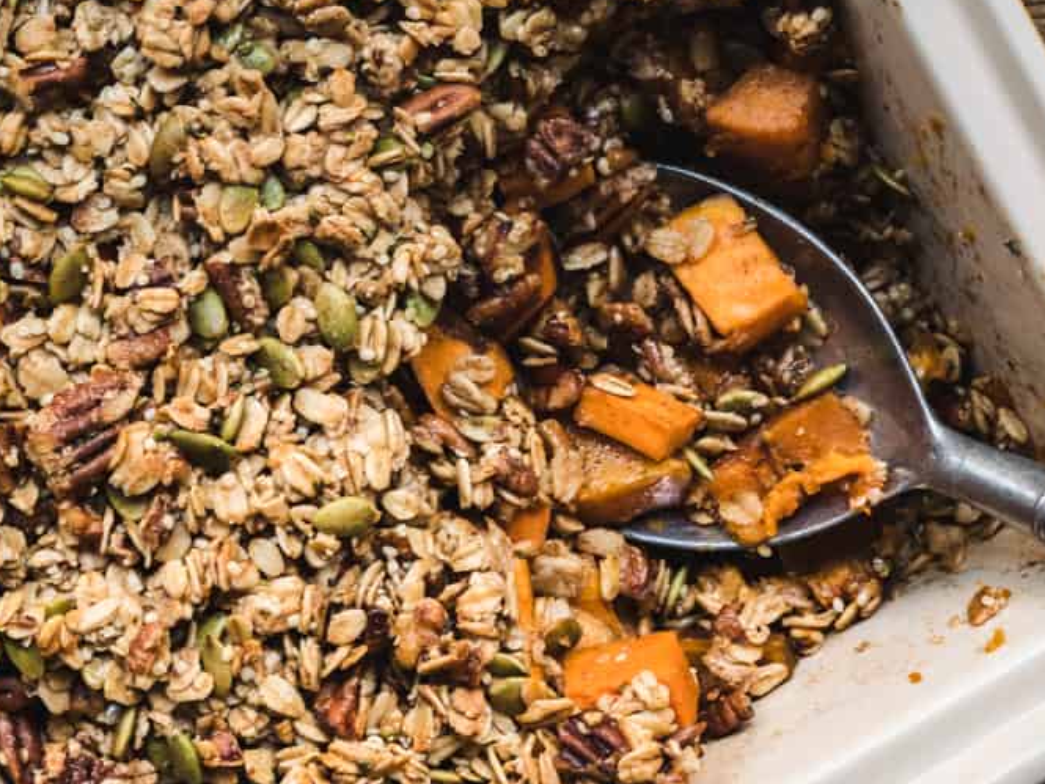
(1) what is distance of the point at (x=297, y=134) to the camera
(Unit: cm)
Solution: 59.0 cm.
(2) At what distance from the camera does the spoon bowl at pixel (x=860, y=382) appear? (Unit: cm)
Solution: 62.5 cm.
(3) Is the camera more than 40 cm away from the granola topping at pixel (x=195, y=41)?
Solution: Yes.
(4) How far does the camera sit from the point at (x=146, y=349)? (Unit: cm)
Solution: 58.7 cm.
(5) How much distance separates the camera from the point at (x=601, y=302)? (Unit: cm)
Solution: 62.5 cm.
